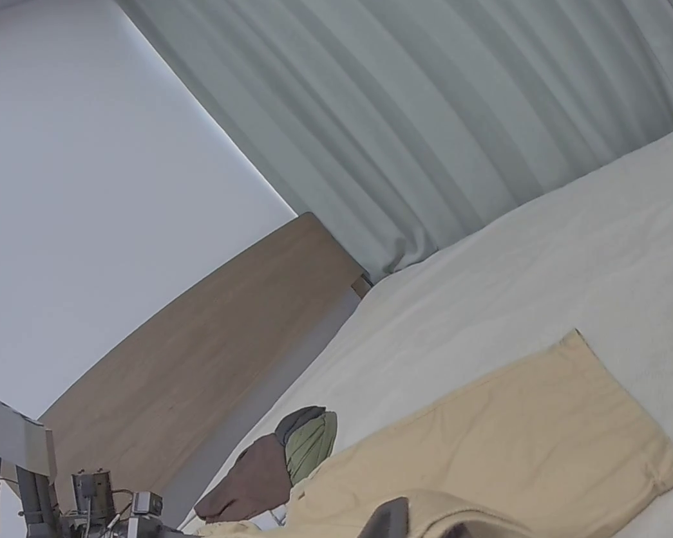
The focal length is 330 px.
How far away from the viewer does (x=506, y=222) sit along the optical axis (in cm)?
96.0

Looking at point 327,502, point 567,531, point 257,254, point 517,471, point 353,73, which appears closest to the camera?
point 567,531

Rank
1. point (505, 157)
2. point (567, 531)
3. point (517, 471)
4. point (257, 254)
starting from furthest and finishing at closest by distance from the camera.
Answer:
point (257, 254)
point (505, 157)
point (517, 471)
point (567, 531)

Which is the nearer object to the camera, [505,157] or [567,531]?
[567,531]

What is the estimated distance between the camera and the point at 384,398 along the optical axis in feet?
1.817

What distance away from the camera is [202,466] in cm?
90.6

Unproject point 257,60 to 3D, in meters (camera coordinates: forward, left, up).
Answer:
(1.328, 0.355, 0.865)

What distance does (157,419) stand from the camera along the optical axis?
91.2 cm

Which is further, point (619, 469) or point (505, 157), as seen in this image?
point (505, 157)

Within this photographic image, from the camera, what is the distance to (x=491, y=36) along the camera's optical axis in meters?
0.839

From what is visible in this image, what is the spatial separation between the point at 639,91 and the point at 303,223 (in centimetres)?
134.8

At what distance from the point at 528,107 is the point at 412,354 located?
0.835 m

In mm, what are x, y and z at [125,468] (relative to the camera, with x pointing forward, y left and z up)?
(796, 635, -525)

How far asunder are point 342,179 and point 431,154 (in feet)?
1.249

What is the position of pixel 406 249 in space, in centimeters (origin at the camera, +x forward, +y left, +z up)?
(140.2, -28.9, 8.6)

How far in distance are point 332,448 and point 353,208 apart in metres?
1.065

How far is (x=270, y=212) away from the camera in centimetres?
156.8

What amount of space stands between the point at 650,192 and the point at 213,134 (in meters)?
1.686

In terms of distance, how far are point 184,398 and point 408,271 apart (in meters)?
0.925

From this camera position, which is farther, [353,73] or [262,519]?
[353,73]

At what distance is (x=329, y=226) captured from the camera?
1506mm

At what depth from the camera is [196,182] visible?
1.440 m

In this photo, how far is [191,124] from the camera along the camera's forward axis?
1.533 m
